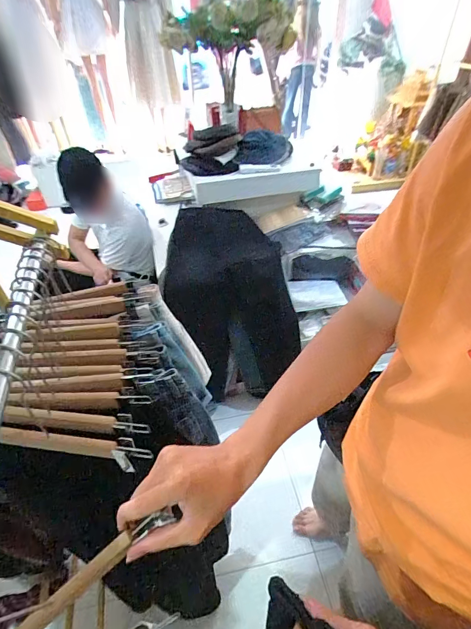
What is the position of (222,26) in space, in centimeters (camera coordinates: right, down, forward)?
(-4.0, -86.9, 104.3)

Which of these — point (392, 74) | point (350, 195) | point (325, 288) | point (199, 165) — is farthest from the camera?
point (350, 195)

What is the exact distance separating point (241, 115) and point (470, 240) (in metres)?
1.397

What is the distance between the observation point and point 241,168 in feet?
4.620

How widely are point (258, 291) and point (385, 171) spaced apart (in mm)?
1643

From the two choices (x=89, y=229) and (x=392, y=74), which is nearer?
(x=89, y=229)

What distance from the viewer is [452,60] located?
67.84 inches

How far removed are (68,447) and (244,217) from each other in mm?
1211

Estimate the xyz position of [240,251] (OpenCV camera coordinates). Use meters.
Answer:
(0.023, -0.274, 1.502)

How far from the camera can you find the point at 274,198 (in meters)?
1.511

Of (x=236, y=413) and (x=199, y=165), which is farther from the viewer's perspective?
(x=236, y=413)

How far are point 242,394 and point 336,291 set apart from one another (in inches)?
25.92

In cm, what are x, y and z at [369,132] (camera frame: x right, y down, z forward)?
(92.1, -125.0, 236.9)

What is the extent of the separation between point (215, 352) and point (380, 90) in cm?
195.4

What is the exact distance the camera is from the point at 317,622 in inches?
12.88

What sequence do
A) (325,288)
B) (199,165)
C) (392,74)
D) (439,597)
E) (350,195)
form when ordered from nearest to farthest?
(439,597), (199,165), (325,288), (392,74), (350,195)

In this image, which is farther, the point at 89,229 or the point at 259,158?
the point at 89,229

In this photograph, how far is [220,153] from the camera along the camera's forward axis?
4.492 ft

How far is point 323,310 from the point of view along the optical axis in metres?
1.519

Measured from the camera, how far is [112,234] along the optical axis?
144.7cm

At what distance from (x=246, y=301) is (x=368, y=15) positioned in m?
1.716

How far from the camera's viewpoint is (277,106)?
1575 millimetres

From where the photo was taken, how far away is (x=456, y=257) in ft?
0.898
